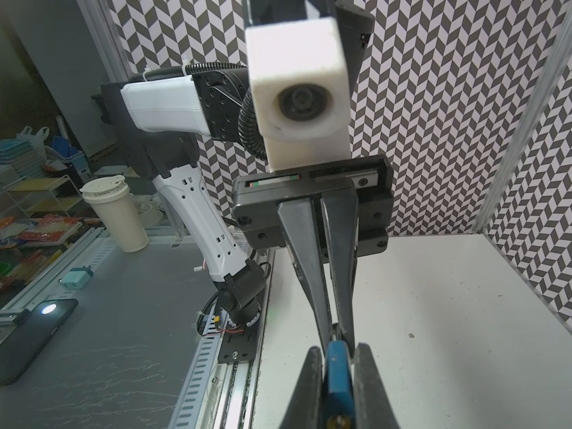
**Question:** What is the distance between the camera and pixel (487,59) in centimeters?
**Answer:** Somewhere near 52 cm.

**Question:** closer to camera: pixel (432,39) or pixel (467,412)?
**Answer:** Should be pixel (467,412).

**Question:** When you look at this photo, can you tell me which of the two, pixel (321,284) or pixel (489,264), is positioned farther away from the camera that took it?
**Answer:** That would be pixel (489,264).

